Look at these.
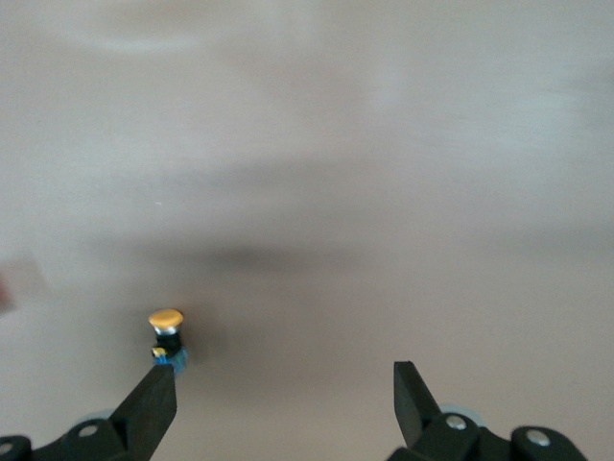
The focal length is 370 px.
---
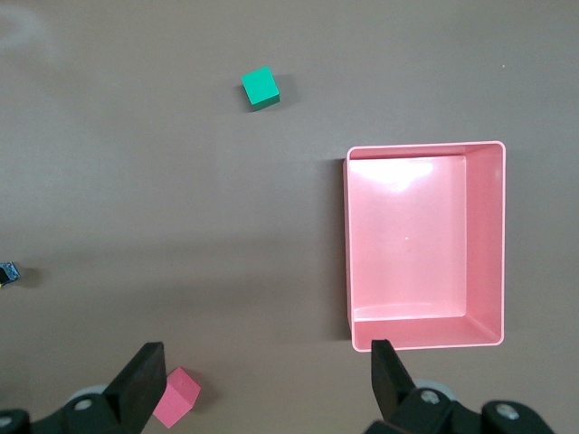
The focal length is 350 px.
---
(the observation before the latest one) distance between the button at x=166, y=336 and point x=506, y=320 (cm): 41
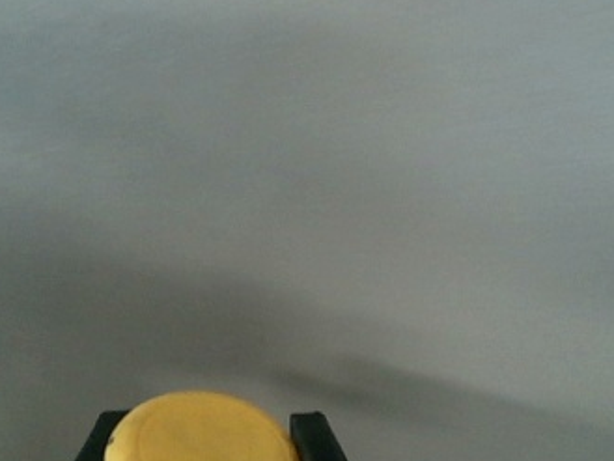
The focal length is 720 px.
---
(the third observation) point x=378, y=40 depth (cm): 20
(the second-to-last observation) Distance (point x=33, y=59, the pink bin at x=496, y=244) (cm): 86
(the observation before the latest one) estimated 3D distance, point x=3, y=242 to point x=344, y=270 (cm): 63
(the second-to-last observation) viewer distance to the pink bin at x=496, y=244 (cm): 57
